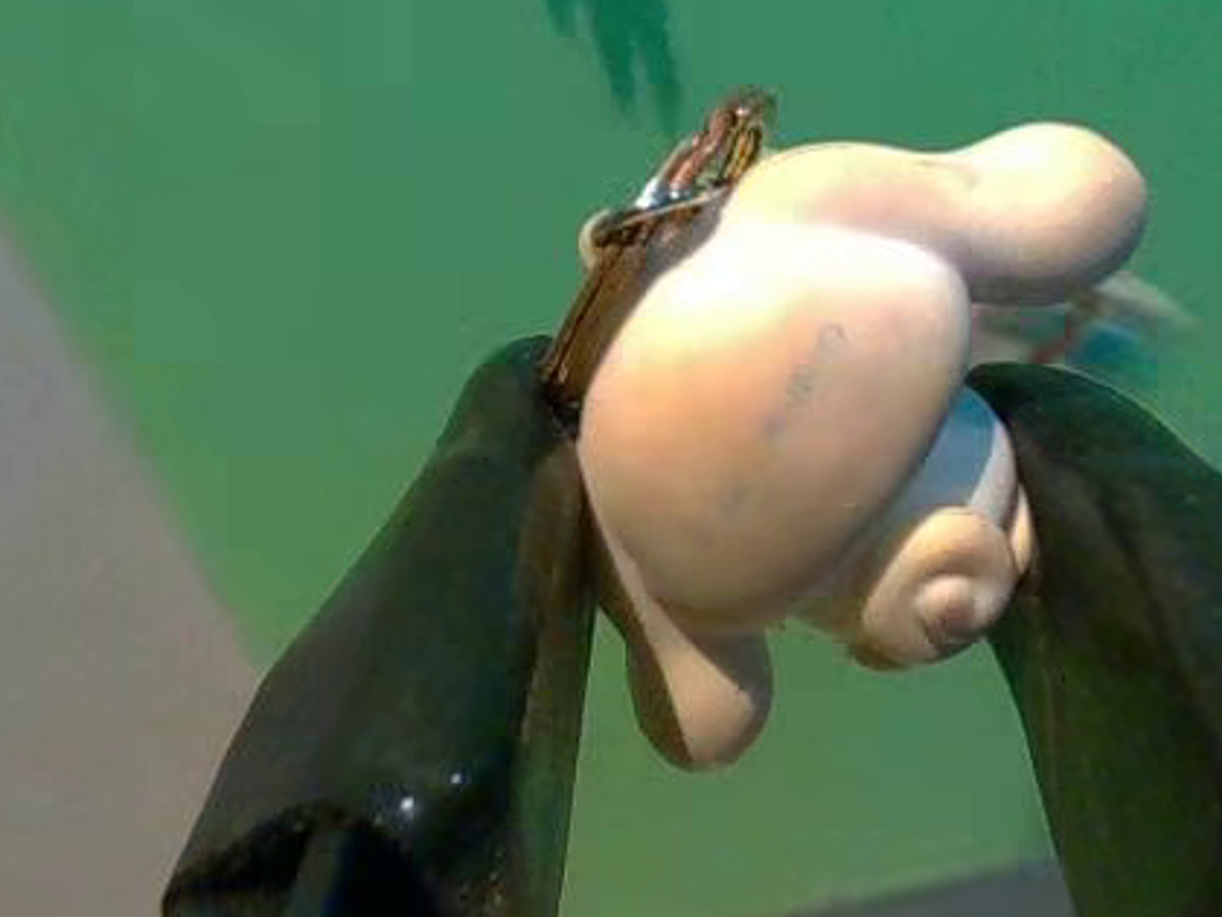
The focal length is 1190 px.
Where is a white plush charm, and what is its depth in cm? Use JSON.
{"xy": [792, 455], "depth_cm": 7.5}
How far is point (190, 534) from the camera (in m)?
0.20
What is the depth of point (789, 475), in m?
0.07
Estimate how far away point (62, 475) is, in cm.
19.0
